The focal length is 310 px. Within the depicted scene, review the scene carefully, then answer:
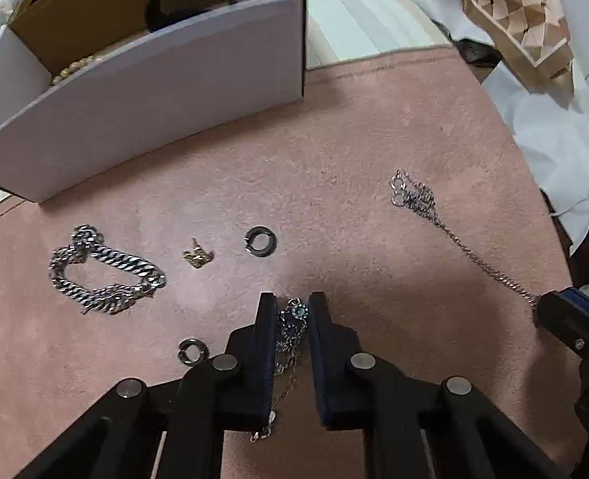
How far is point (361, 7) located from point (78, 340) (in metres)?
0.283

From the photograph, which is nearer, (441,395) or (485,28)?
(441,395)

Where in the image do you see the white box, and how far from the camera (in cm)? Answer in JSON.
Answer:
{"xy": [166, 99], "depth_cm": 12.1}

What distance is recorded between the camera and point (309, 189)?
5.86 inches

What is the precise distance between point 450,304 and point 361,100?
11.8cm

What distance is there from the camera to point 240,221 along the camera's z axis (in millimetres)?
146

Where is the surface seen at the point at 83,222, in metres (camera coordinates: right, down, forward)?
(-0.120, -0.008, 0.148)

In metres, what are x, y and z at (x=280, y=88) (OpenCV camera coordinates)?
(-0.007, -0.075, 0.143)

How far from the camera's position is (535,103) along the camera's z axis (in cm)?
43.7

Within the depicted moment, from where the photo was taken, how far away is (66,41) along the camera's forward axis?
14.9 cm

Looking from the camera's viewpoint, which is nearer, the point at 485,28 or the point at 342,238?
the point at 342,238

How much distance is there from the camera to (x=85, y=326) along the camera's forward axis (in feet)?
0.446

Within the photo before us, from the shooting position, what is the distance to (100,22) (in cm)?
15.1

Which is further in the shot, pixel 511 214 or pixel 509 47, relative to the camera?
pixel 509 47

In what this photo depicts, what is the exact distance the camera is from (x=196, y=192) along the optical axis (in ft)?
0.491

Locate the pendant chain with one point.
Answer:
(288,335)

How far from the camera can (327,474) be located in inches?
4.75

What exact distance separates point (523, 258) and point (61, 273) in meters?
0.260

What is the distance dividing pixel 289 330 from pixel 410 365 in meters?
0.060
